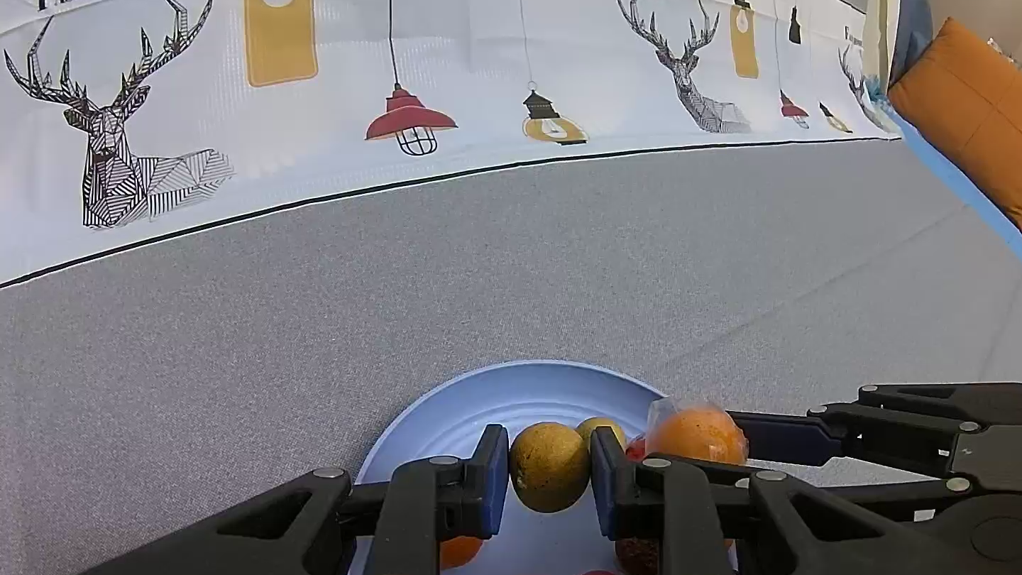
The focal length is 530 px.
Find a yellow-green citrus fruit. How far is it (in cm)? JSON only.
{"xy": [550, 468], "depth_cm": 13.6}
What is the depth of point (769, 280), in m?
0.422
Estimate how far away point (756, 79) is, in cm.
70.1
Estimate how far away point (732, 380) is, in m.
0.333
